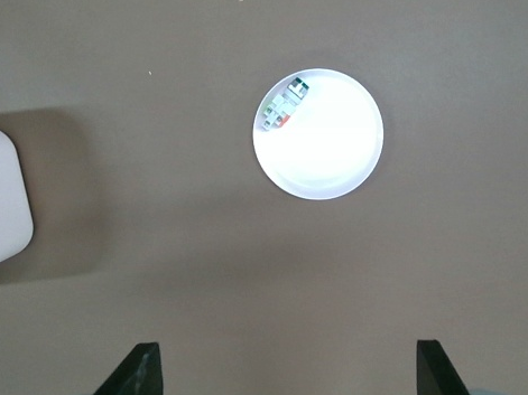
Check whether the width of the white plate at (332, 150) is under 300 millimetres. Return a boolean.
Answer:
True
